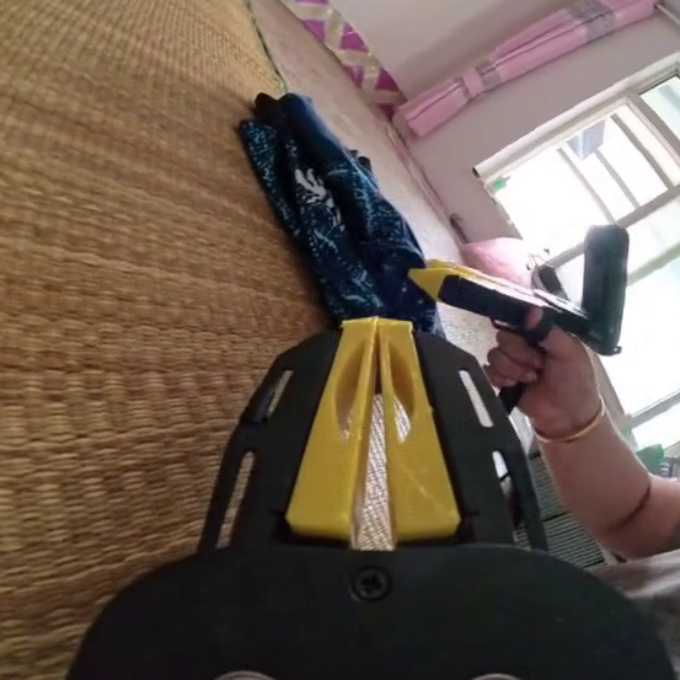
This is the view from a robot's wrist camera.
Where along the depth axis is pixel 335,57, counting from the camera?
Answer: 1509 millimeters
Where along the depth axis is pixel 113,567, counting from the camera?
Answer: 85 millimeters
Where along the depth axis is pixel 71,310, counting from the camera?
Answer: 112 millimeters
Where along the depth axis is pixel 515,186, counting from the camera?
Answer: 1782 millimeters
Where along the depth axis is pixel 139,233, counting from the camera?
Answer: 153 millimeters
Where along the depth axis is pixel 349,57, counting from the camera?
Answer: 1577 millimeters
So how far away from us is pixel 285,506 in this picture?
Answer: 68 millimeters
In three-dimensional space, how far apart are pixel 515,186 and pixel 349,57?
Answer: 1253 millimeters
